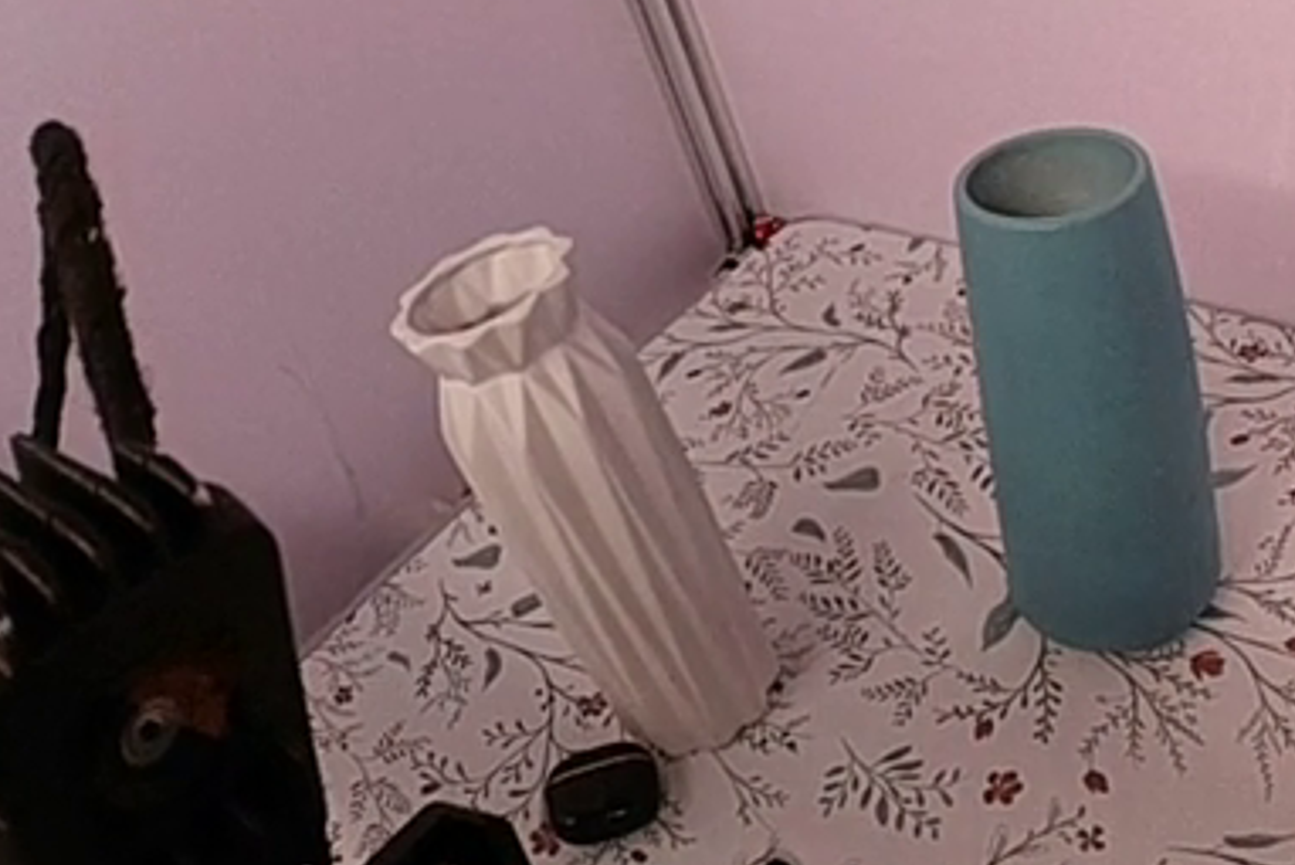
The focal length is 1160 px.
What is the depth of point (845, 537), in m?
0.592
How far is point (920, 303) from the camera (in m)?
0.715
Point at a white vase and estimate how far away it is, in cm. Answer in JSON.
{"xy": [584, 493], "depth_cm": 41.8}
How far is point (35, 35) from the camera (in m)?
0.493
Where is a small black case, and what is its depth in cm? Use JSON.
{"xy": [605, 788], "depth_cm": 49.9}
